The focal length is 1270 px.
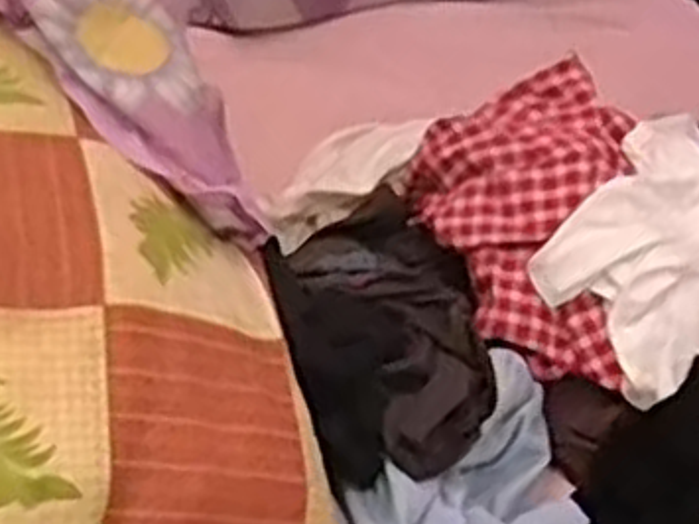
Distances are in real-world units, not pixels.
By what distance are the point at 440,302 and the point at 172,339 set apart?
275 millimetres

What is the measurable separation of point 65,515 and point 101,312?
0.137 metres

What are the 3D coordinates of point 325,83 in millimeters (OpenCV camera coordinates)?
(-28, -207, 1493)

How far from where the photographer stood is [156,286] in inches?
33.92

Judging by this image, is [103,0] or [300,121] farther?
[300,121]

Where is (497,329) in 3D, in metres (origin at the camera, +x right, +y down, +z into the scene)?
(0.126, 0.058, 1.088)

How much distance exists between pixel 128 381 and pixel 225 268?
15.9 cm

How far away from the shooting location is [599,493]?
102.2cm

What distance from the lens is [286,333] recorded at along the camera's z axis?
3.023 ft

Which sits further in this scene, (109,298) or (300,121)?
(300,121)

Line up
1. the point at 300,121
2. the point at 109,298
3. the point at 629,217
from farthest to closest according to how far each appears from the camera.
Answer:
the point at 300,121 > the point at 629,217 > the point at 109,298

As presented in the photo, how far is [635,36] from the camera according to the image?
157.1 cm

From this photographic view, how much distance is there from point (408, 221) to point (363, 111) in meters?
0.350

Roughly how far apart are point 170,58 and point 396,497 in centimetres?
37.8

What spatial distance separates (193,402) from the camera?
2.726 feet

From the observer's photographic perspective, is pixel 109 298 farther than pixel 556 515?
No

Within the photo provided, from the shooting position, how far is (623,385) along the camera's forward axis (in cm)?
106.0

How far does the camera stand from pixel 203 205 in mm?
965

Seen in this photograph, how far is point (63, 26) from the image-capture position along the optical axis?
963 millimetres

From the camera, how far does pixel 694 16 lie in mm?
1576

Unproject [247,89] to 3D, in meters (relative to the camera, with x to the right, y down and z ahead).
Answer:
(-0.117, -0.196, 1.457)

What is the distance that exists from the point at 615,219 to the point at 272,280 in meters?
0.314

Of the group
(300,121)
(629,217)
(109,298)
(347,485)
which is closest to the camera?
(109,298)
